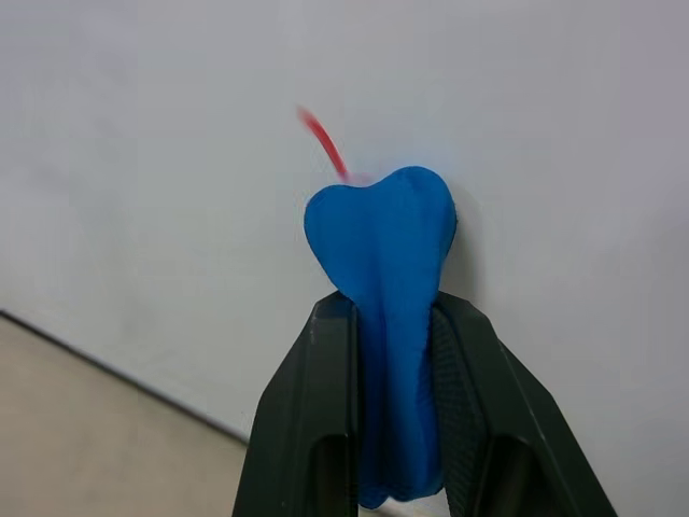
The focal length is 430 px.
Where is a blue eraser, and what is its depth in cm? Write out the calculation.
Location: (379, 237)
Opposite edges: (373, 185), (434, 492)
Apparent size = sqrt((434 - 373)**2 + (492 - 185)**2) = 313 px
Real size ~ 6.5 cm
Distance from the camera = focal length * real size / apparent size = 430 * 6.5 / 313 = 8.9 cm
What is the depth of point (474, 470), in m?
0.064
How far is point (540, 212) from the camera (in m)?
0.097
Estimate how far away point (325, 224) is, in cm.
9.4
